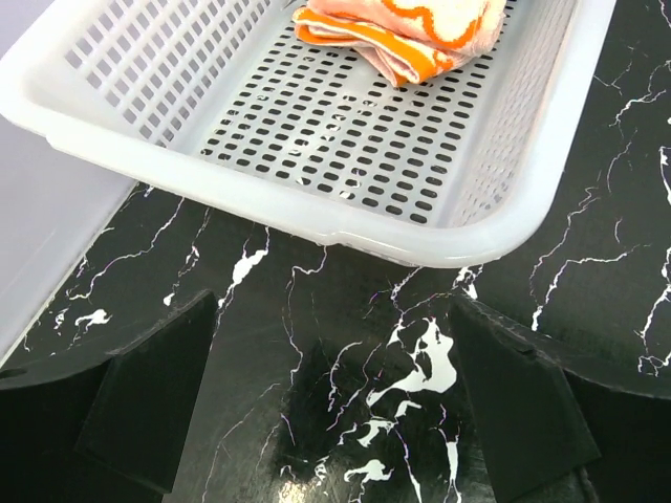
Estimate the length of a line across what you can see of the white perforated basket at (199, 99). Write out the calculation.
True span ≈ 22.3 cm
Opposite edges: (38, 133), (574, 133)
Span in pixels = 574 - 38 = 536 px
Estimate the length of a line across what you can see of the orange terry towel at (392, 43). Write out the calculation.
True span ≈ 13.3 cm
Opposite edges: (310, 43), (494, 43)
Span in pixels = 494 - 310 = 184 px
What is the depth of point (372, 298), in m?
0.237
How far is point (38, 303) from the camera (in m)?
0.268
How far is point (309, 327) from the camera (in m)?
0.235
